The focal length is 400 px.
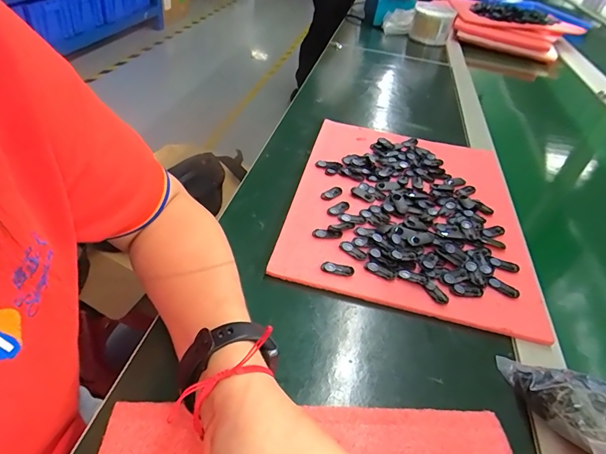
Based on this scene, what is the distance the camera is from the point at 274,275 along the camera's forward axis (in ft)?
1.220

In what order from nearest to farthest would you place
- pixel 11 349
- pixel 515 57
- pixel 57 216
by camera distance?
pixel 11 349
pixel 57 216
pixel 515 57

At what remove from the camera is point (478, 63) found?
3.680 feet

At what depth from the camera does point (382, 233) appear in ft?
1.380

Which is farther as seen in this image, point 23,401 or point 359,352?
point 359,352

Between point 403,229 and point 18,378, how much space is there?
13.53 inches

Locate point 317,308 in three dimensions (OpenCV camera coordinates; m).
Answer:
(0.013, 0.072, 0.352)

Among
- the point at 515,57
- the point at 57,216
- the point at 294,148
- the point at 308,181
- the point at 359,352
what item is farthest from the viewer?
the point at 515,57

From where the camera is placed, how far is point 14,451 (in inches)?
7.74

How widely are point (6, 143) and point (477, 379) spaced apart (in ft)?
1.158

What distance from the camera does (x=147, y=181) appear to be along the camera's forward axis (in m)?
0.302

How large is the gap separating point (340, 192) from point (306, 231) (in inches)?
3.39

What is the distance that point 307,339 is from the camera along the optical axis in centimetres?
32.8

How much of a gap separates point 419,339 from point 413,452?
0.099 meters

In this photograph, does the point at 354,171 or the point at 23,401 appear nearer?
the point at 23,401

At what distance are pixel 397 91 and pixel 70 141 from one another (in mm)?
669

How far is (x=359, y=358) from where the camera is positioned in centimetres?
31.9

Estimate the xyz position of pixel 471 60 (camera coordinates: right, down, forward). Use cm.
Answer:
(48.2, -47.6, 113.0)

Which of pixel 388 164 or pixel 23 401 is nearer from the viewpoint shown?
pixel 23 401

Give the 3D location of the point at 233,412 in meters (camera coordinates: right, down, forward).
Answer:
(-0.033, 0.089, 0.189)

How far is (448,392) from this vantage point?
30.7 centimetres

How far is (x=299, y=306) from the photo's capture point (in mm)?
352

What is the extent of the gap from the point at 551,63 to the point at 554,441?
109.0cm
